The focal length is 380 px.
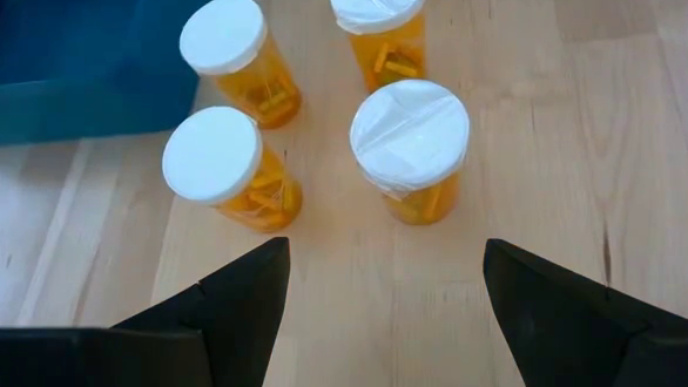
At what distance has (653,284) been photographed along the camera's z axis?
163mm

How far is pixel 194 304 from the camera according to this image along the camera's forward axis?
0.070 metres

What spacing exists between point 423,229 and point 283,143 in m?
0.103

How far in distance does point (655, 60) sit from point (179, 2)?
0.939ft

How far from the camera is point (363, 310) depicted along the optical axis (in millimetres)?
190

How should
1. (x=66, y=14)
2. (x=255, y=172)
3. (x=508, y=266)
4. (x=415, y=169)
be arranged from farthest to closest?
(x=66, y=14)
(x=255, y=172)
(x=415, y=169)
(x=508, y=266)

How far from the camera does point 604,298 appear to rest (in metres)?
0.068

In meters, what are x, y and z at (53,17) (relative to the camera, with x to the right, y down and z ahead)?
(-0.267, -0.162, 0.351)

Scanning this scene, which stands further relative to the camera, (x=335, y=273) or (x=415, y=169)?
(x=335, y=273)

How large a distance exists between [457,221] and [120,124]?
8.91 inches

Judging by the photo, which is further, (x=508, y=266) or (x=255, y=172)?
(x=255, y=172)

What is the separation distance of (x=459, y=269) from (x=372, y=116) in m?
0.089

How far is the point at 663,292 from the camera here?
0.528 feet

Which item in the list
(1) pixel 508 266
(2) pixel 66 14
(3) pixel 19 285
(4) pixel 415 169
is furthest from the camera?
(2) pixel 66 14

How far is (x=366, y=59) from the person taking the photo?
203 millimetres

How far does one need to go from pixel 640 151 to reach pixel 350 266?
0.515 feet

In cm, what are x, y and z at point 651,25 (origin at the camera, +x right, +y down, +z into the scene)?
(17.4, -9.5, 21.0)

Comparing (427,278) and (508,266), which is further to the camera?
(427,278)

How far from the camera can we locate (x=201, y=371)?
63 millimetres

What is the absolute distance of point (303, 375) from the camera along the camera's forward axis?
185 millimetres

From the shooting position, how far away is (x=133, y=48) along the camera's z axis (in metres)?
0.209

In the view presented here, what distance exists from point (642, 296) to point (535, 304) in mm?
126

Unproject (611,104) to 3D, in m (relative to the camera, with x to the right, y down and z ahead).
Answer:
(0.142, -0.047, 0.198)
